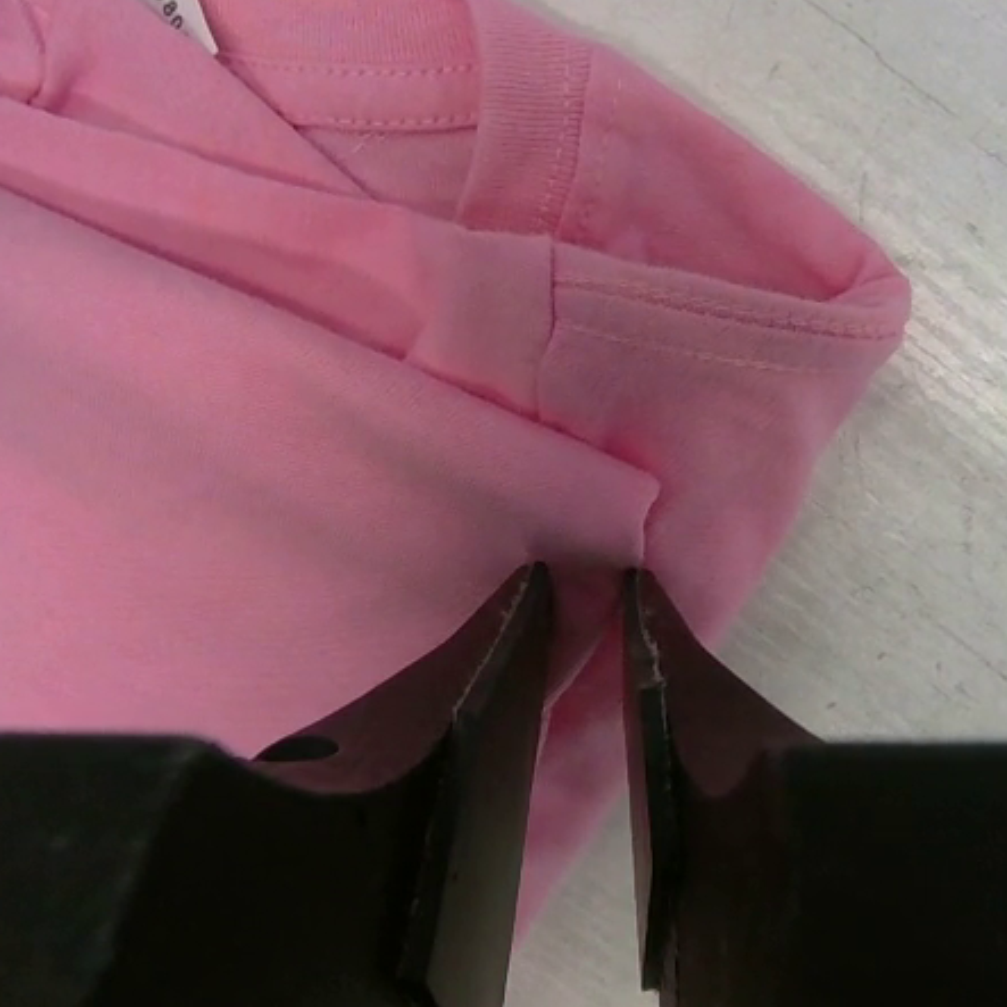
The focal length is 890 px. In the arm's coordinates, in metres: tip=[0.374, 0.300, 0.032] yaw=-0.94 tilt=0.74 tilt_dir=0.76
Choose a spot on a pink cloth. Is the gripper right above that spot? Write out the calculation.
Pink cloth: pixel (389, 303)
Spot straight below the gripper: (586, 587)
Error right in the image ~ -0.033 m
Error up in the image ~ 0.048 m
Image right, in the arm's axes = (cos(yaw), sin(yaw)) = (cos(-0.94), sin(-0.94)) = (0.590, -0.808)
Image up, in the arm's axes = (-sin(yaw), cos(yaw)) = (0.808, 0.590)
Move = error right * image right + error up * image up = -0.033 * (0.590, -0.808) + 0.048 * (0.808, 0.590) = (0.019, 0.055) m
Goal = tip + move = (0.374, 0.300) + (0.019, 0.055) = (0.393, 0.355) m
Distance to move = sqrt(0.019**2 + 0.055**2) = 0.058 m
Lined up (within 0.02 m)? 0.058 >= 0.02, so no
